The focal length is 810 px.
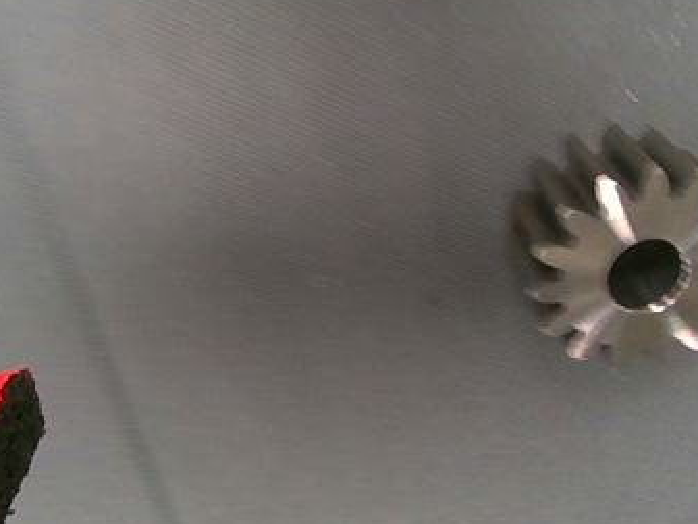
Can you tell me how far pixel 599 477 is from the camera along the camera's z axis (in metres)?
0.211

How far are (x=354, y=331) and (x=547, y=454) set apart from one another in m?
0.062

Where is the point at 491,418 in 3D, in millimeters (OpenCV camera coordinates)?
(35, 38, 201)

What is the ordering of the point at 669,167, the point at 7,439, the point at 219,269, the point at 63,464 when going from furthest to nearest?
the point at 63,464
the point at 219,269
the point at 669,167
the point at 7,439

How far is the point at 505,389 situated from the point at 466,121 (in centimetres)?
6.9

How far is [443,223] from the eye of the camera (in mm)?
173

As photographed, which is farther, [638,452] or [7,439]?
[638,452]

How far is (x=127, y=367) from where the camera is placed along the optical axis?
19.0 cm

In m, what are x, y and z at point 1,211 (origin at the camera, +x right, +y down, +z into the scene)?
(-0.073, -0.011, 0.170)

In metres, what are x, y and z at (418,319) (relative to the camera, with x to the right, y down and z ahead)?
(0.016, 0.013, 0.185)

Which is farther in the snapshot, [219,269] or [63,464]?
[63,464]

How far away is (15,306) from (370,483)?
3.77 inches

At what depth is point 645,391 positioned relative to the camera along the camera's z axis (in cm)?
19.8

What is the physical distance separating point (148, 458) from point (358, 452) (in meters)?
0.052

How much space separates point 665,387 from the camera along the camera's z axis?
0.198 m

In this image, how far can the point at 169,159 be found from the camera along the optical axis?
0.542 feet

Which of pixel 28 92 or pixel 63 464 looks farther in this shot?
pixel 63 464

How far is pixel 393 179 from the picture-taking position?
168mm

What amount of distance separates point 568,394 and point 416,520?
0.054m

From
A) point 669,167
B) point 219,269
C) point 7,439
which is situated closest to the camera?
point 7,439

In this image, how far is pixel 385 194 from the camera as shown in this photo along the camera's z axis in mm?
169

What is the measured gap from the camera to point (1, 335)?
0.607 feet
